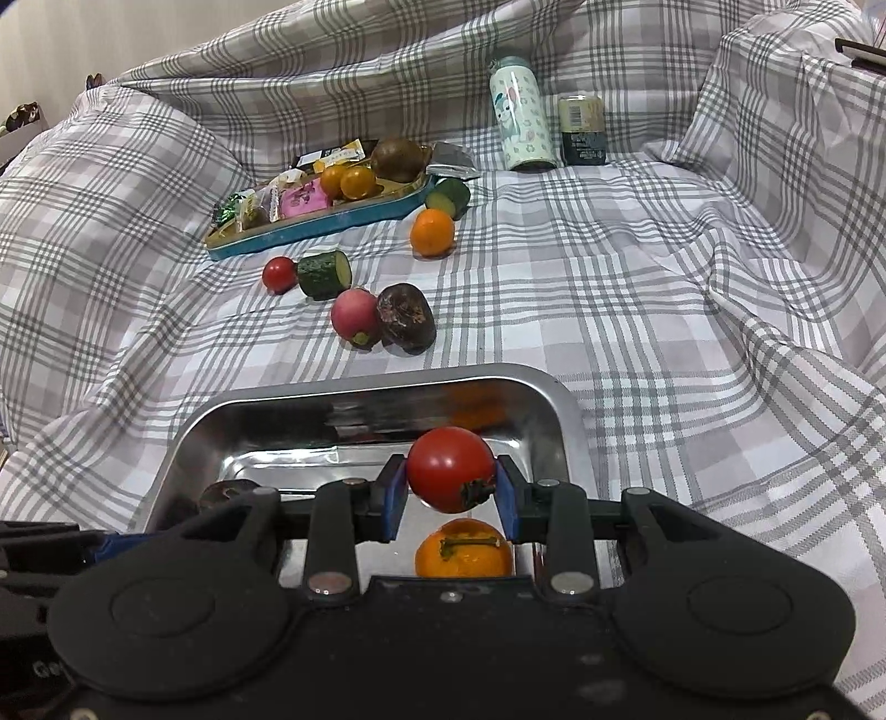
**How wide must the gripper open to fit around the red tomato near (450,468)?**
1.0 inches

